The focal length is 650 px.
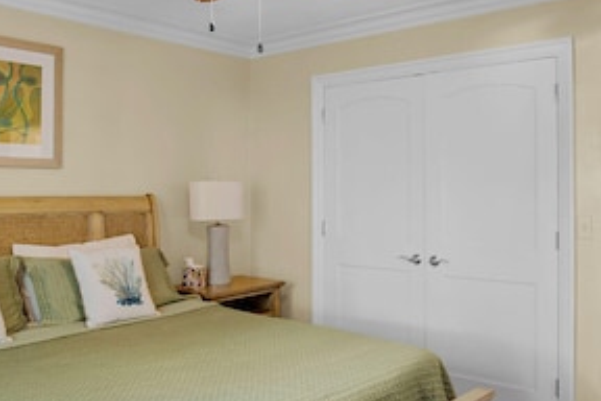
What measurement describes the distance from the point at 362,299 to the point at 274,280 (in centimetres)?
68

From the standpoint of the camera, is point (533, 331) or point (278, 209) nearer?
point (533, 331)

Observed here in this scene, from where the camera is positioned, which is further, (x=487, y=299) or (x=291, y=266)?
(x=291, y=266)

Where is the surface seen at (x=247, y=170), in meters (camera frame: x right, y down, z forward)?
(-0.42, -0.24, 4.98)

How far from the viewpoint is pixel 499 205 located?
3.81 meters

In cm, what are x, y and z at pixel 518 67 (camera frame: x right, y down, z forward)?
(121, -75, 373)

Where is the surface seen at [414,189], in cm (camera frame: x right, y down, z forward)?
(70, -7, 414)

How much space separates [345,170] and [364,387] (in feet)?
7.54

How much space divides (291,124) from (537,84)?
175 centimetres

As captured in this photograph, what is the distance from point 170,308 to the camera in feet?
11.6

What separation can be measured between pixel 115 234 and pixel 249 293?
960mm

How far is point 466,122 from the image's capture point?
3.92 meters

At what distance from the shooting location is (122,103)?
410 cm

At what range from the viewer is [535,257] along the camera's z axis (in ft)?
12.1

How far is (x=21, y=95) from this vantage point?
3557mm

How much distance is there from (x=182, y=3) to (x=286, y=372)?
2.40 meters

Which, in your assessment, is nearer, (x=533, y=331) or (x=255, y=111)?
(x=533, y=331)

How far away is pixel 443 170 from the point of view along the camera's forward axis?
13.2 feet

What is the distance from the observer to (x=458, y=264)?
156 inches

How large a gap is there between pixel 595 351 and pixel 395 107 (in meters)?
1.81

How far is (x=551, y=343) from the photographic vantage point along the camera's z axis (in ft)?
12.0
